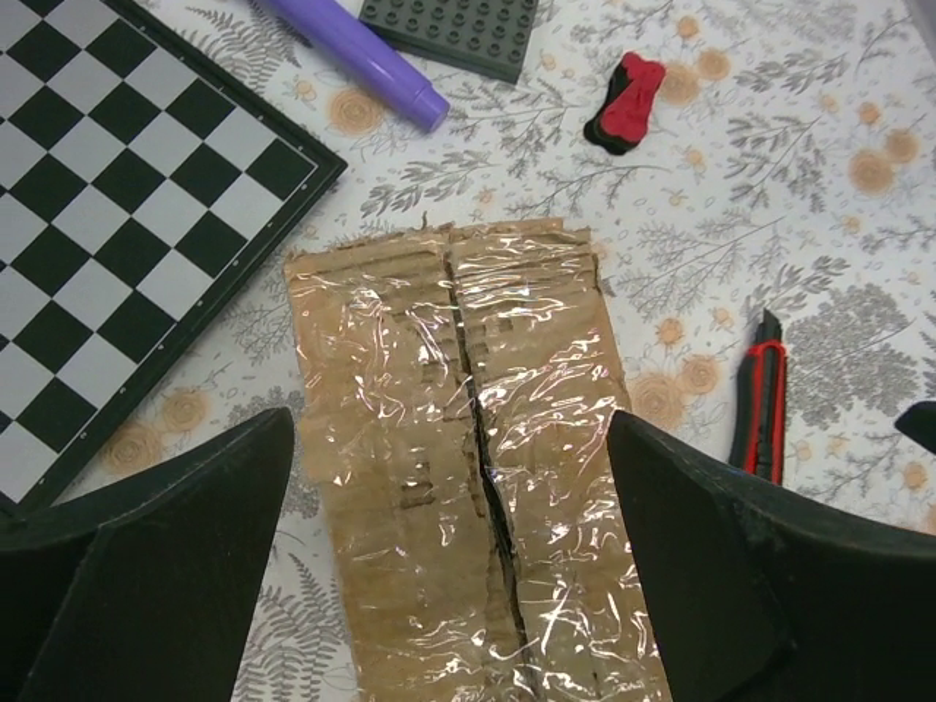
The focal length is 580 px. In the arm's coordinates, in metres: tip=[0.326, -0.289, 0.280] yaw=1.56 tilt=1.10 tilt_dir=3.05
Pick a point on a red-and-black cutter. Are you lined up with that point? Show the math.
Red-and-black cutter: at (762, 373)
Going straight down, the gripper lands at: (435, 436)
Gap right in the image ≈ 0.262 m
Gap up in the image ≈ 0.063 m
Image right, in the arm's axes = (cos(yaw), sin(yaw)) = (cos(1.56), sin(1.56)) = (0.011, 1.000)
Image up, in the arm's axes = (-sin(yaw), cos(yaw)) = (-1.000, 0.011)
Move = gap right × image right + gap up × image up = 0.262 × (0.011, 1.000) + 0.063 × (-1.000, 0.011) = (-0.060, 0.263) m
New position = tip + move = (0.326, -0.289) + (-0.060, 0.263) = (0.266, -0.026) m
Distance to move = √((-0.060)² + 0.263²) = 0.270 m
Lined up (within 0.02 m)? 0.270 ≥ 0.02, so no
